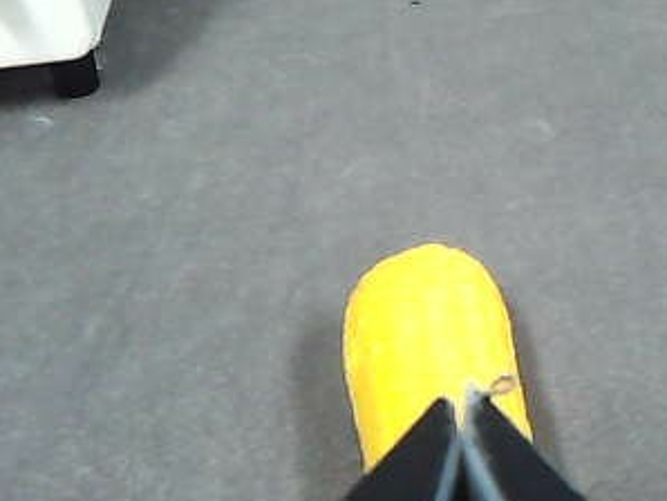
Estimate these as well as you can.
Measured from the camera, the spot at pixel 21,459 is 291 millimeters away.
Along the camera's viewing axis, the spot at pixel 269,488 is 270 millimeters out.
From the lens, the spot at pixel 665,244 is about 324 millimeters away.
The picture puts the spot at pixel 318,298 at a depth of 327 millimeters.
